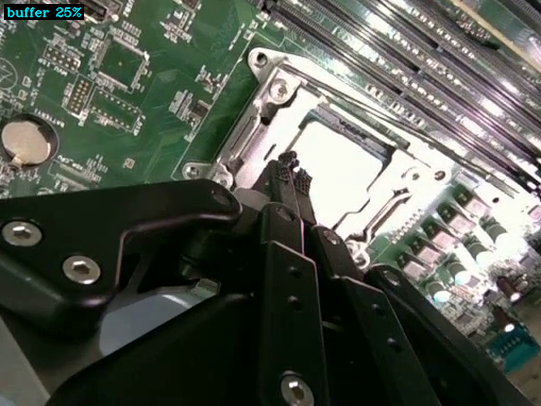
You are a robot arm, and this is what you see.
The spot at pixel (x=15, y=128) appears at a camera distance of 166 mm.
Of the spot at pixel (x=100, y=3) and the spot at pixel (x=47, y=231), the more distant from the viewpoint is the spot at pixel (x=100, y=3).
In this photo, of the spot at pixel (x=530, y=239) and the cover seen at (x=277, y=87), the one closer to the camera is the cover seen at (x=277, y=87).
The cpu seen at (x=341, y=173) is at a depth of 180 mm.
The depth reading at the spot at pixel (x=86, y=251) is 75 mm.
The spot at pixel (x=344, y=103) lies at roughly 170 mm from the camera.
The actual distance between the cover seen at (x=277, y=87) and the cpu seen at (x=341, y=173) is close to 45 mm.
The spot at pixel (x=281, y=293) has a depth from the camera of 85 mm.
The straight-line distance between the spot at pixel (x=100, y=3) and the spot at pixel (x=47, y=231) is 99 mm.
